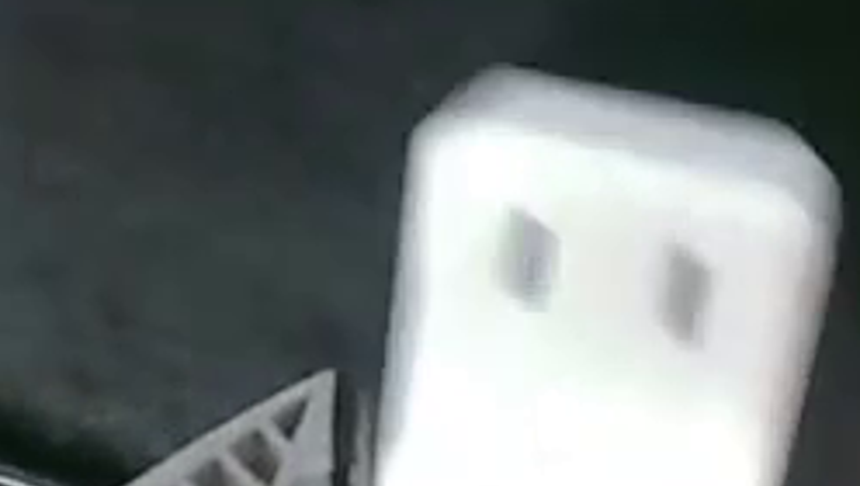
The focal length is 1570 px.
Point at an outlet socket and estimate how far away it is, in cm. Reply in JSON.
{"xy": [573, 480], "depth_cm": 12.7}
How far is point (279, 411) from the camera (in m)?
0.12
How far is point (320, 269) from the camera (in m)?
0.15
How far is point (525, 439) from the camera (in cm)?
12.7
